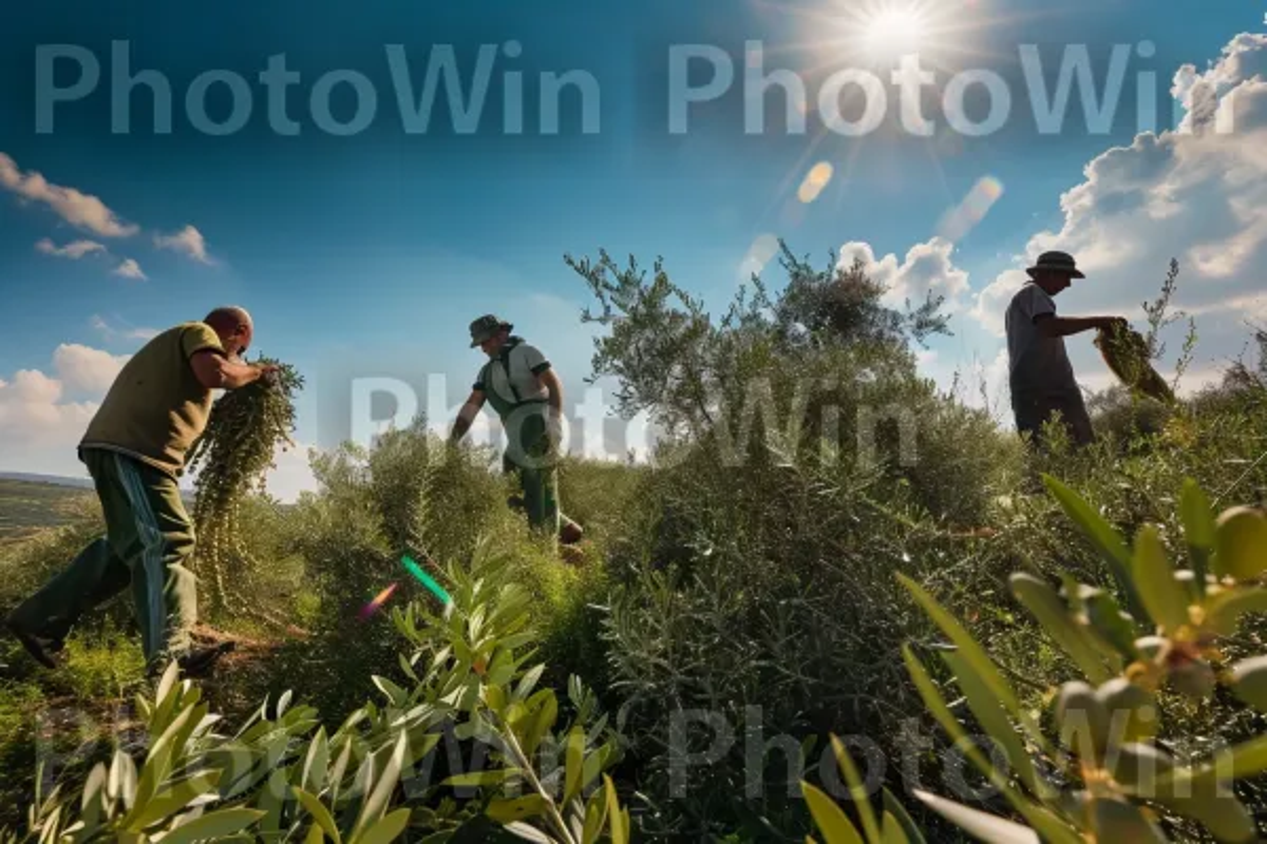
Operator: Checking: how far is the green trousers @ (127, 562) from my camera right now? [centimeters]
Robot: 316.8
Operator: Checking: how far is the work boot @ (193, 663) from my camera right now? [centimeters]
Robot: 293.1
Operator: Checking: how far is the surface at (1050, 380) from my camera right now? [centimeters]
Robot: 439.3
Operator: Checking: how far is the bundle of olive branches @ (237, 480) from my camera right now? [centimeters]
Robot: 354.9
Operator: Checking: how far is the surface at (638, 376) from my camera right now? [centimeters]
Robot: 217.4
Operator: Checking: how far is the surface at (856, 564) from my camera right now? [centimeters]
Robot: 170.3
